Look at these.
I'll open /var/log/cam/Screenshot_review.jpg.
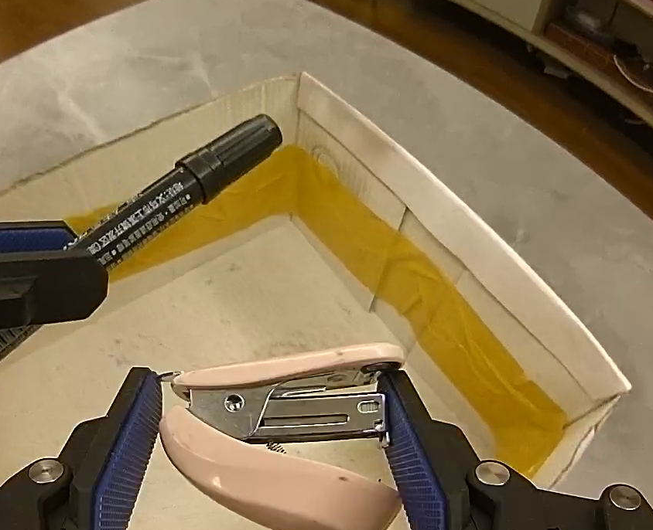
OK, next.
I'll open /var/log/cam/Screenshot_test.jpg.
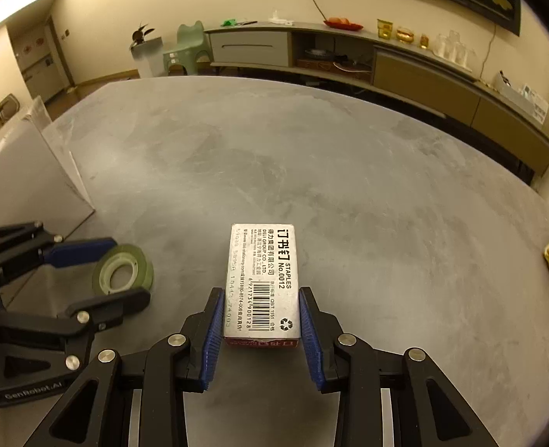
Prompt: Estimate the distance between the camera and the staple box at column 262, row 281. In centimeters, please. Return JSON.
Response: {"result_cm": 11.8}

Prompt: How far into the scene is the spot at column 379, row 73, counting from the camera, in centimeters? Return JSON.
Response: {"result_cm": 95.8}

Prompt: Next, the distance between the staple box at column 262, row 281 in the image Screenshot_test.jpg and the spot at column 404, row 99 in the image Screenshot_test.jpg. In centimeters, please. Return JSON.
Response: {"result_cm": 129.6}

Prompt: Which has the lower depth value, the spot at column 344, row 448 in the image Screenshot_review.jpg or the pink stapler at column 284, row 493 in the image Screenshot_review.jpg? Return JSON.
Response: {"result": "pink stapler at column 284, row 493 in the image Screenshot_review.jpg"}

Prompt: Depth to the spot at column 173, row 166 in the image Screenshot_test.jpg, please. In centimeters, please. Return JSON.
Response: {"result_cm": 21.9}

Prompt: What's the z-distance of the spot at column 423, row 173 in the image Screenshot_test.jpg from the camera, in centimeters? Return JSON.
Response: {"result_cm": 20.1}

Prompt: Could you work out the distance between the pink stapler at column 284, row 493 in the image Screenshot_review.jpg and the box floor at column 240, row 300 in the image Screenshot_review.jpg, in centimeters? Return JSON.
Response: {"result_cm": 20.8}

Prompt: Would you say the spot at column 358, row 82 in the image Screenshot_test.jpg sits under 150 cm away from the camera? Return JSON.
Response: {"result": true}

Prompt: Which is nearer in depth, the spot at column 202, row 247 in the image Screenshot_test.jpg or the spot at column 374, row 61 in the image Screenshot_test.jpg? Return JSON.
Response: {"result": "spot at column 202, row 247 in the image Screenshot_test.jpg"}

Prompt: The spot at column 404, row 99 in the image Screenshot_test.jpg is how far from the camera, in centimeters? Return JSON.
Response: {"result_cm": 98.6}

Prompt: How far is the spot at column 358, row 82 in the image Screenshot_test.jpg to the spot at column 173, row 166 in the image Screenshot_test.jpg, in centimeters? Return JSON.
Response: {"result_cm": 123.6}

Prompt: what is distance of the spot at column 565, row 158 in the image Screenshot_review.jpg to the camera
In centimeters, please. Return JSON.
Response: {"result_cm": 42.9}

